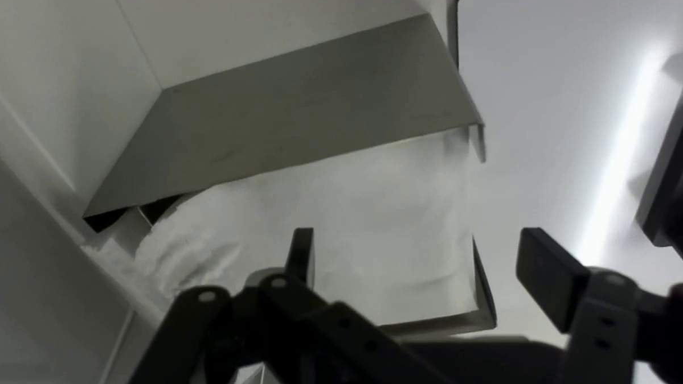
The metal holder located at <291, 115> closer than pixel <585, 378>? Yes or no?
No.

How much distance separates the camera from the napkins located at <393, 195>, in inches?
~7.2 in.

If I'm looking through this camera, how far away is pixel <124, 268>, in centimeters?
~18.0 cm.

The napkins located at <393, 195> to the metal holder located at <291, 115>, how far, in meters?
~0.058 m.

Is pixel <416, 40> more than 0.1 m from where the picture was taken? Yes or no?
Yes.

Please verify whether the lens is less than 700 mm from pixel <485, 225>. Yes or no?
Yes.

